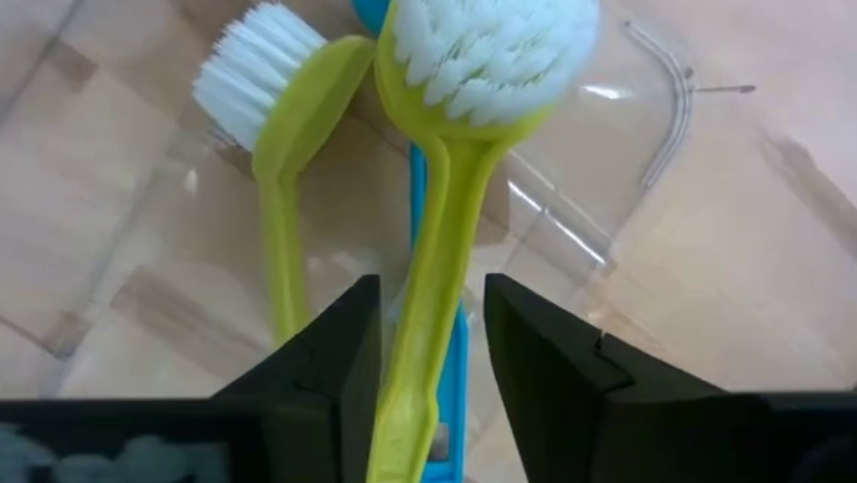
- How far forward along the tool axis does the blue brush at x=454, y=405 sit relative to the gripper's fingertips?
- Approx. 3.2 cm.
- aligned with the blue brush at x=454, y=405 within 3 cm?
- No
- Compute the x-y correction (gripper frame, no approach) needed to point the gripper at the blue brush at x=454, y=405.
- 0.8 cm right, 5.8 cm down.
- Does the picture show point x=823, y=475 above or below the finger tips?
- Below.
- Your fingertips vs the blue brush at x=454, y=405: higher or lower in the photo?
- Higher.
